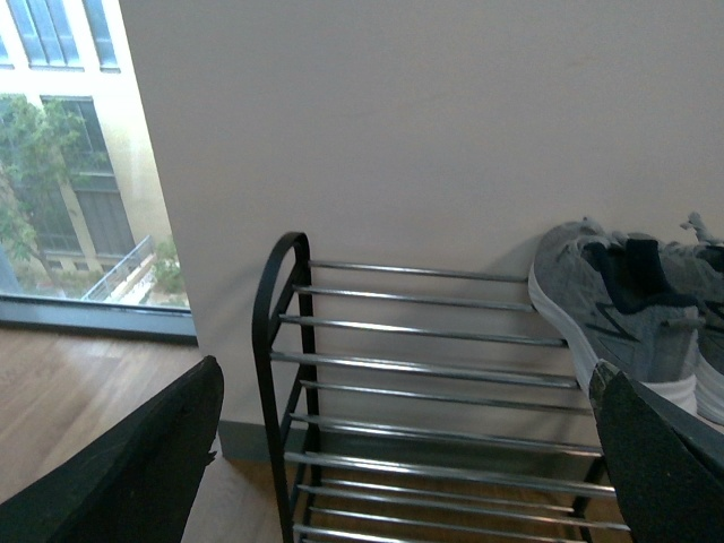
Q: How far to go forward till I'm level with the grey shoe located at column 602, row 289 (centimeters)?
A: 24.1 cm
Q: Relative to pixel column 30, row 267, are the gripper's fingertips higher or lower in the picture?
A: lower
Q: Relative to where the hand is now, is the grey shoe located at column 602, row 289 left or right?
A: right
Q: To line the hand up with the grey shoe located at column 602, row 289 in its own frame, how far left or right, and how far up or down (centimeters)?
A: 19.2 cm right, then 12.6 cm down
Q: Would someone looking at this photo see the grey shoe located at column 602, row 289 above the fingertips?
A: yes
